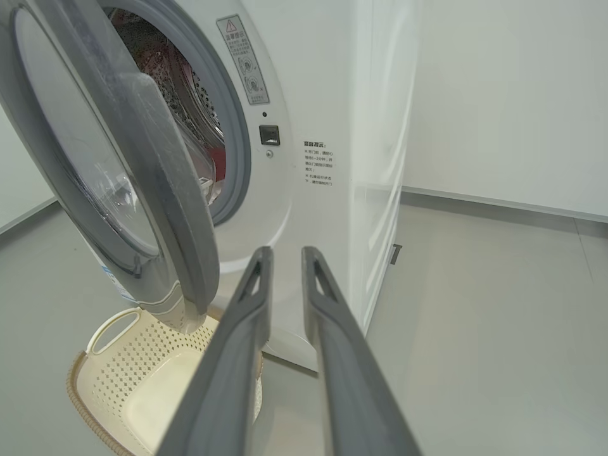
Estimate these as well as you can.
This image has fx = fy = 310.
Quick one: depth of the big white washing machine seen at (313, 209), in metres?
Approximately 0.355 metres.
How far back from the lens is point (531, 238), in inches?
Maybe 34.6 inches.
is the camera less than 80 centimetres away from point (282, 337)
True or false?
True.
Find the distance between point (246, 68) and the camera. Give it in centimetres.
That's 31.0 centimetres.
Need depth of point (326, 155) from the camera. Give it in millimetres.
That's 314 millimetres.
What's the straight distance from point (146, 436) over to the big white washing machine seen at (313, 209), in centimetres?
Approximately 47.3 centimetres.
